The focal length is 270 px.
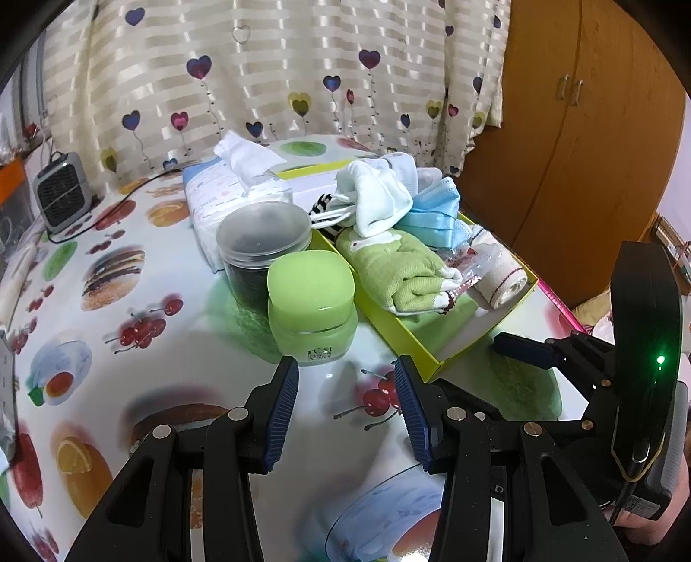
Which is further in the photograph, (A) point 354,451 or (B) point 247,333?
(B) point 247,333

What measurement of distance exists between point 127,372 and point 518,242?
43.55 inches

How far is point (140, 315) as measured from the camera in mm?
184

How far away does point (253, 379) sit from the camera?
0.536ft

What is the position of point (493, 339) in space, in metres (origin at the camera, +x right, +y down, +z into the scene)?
(0.121, 0.037, 0.191)

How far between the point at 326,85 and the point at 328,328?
0.65 metres

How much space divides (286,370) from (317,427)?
0.215 ft

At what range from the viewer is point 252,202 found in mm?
196

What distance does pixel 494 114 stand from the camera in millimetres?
681

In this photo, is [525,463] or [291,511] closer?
[525,463]

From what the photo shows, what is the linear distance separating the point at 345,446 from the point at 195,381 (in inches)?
4.27

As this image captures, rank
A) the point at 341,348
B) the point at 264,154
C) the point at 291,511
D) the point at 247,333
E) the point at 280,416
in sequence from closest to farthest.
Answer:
the point at 280,416 → the point at 291,511 → the point at 341,348 → the point at 247,333 → the point at 264,154

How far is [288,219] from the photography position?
183 millimetres

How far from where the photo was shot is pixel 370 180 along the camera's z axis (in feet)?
0.60

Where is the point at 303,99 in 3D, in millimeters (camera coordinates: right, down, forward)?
(-108, -508, 555)

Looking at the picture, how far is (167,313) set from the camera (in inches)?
7.46

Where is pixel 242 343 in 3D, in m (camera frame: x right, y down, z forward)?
(-0.074, 0.036, 0.180)

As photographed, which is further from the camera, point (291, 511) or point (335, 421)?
point (335, 421)

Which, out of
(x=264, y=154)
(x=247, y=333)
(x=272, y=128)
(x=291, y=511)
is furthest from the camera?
(x=272, y=128)

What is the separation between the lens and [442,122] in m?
0.79

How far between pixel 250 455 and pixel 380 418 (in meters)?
0.11

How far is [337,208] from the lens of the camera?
0.687 feet

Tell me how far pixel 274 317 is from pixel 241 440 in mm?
81
